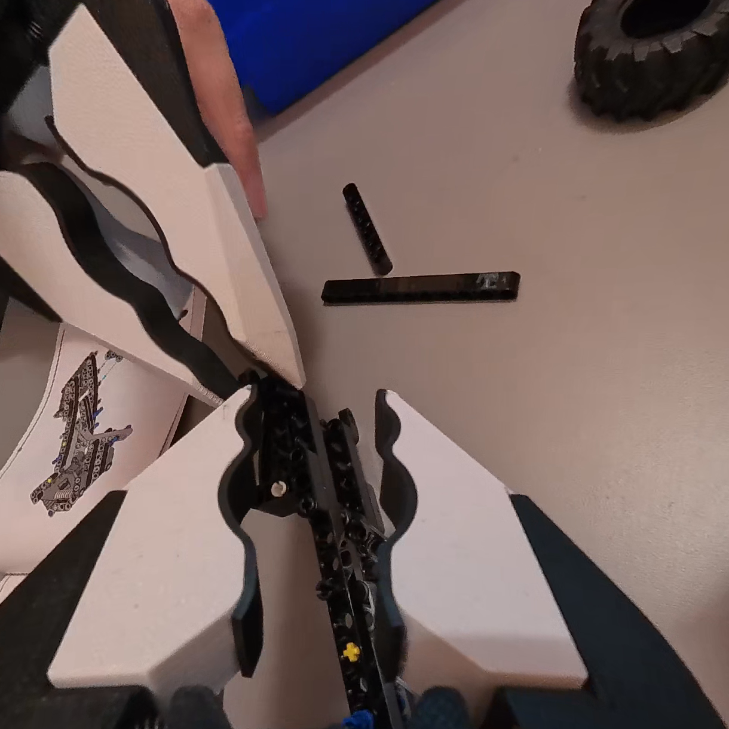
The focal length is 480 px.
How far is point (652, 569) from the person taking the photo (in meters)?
0.143

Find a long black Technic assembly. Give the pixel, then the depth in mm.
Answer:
[340, 521], 144 mm

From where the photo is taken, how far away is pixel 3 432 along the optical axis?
0.304 meters

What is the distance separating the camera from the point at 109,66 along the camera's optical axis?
0.118 metres

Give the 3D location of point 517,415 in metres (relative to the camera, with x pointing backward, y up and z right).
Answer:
(-0.179, -0.021, 0.054)

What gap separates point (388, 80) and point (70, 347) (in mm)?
250

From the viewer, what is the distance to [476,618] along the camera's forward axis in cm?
6.6

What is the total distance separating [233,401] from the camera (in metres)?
0.120

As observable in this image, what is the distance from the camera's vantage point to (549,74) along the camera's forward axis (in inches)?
9.55

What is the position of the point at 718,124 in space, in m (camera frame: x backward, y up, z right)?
(-0.200, 0.081, 0.124)

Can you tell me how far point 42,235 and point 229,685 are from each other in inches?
6.80

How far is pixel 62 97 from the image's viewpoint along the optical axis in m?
0.120

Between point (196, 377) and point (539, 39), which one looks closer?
point (196, 377)

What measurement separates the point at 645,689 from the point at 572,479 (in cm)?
10.9

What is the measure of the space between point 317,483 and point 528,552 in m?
0.076

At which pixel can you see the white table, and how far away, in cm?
(613, 360), 17.6 cm

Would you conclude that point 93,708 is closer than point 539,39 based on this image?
Yes

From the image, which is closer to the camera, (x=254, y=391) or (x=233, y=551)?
(x=233, y=551)

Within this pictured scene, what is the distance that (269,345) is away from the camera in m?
0.141
